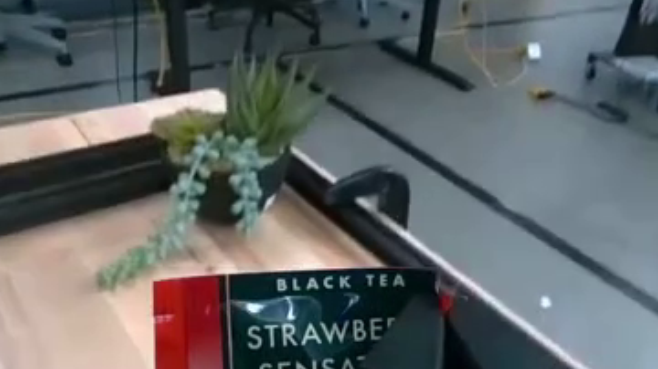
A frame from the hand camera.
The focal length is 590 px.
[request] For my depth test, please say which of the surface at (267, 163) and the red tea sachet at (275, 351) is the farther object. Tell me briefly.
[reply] The surface at (267, 163) is further away.
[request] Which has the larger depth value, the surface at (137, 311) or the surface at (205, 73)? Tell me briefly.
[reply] The surface at (205, 73) is farther.
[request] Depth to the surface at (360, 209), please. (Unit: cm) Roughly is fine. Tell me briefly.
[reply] I'd estimate 50 centimeters.
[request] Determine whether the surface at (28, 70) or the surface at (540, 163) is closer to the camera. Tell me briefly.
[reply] The surface at (540, 163) is closer to the camera.
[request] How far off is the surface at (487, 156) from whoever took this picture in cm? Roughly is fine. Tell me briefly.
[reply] I'd say 246 centimeters.
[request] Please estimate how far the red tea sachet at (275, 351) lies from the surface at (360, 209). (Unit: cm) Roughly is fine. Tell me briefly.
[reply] That's roughly 39 centimeters.
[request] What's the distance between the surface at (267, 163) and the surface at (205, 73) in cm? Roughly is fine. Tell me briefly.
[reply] About 261 centimeters, straight-line.
